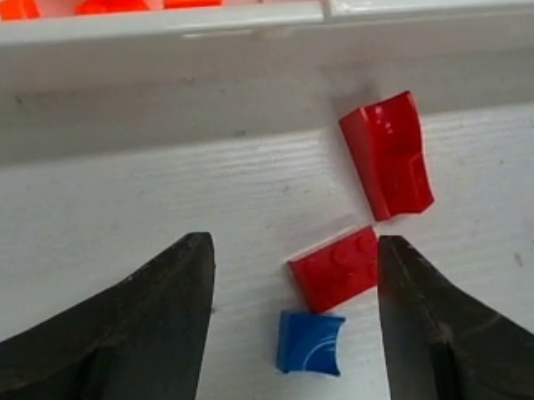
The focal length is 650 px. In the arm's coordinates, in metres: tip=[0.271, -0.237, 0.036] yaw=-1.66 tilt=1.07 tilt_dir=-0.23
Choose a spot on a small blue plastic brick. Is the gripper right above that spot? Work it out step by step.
Small blue plastic brick: at (309, 338)
Where the gripper would land: (279, 255)
Offset right in the picture ≈ 0.007 m
Offset up in the picture ≈ -0.021 m
Picture right, in the arm's axes = (cos(yaw), sin(yaw)) = (cos(-1.66), sin(-1.66)) = (-0.089, -0.996)
Picture up, in the arm's axes = (-sin(yaw), cos(yaw)) = (0.996, -0.089)
Move = offset right × picture right + offset up × picture up = 0.007 × (-0.089, -0.996) + (-0.021) × (0.996, -0.089) = (-0.022, -0.005) m
New position = tip + move = (0.271, -0.237) + (-0.022, -0.005) = (0.249, -0.242) m
Length of the move = √((-0.022)² + (-0.005)²) = 0.023 m
Lined up (within 0.02 m)? 0.023 ≥ 0.02, so no
